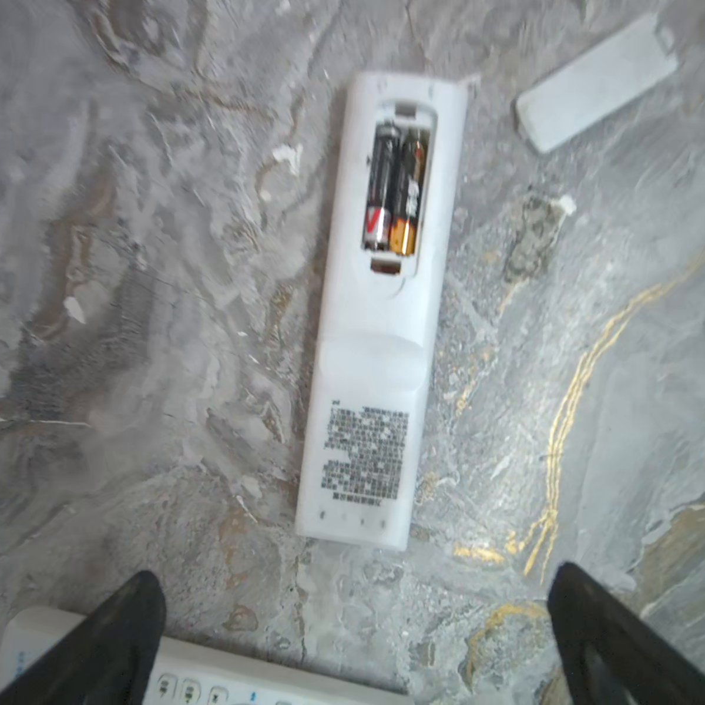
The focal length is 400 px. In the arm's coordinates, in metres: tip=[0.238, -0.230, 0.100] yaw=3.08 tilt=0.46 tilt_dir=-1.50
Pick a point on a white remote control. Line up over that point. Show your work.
White remote control: at (197, 674)
Where the gripper would land: (362, 493)
Offset right in the picture ≈ -0.071 m
Offset up in the picture ≈ -0.072 m
Picture right, in the arm's axes = (cos(yaw), sin(yaw)) = (cos(3.08), sin(3.08)) = (-0.998, 0.062)
Picture up, in the arm's axes = (-sin(yaw), cos(yaw)) = (-0.062, -0.998)
Move = offset right × picture right + offset up × picture up = -0.071 × (-0.998, 0.062) + (-0.072) × (-0.062, -0.998) = (0.075, 0.067) m
Goal = tip + move = (0.238, -0.230) + (0.075, 0.067) = (0.313, -0.163) m
Distance to move = √(0.075² + 0.067²) = 0.101 m
Lined up to begin with (within 0.02 m)? 0.101 ≥ 0.02, so no
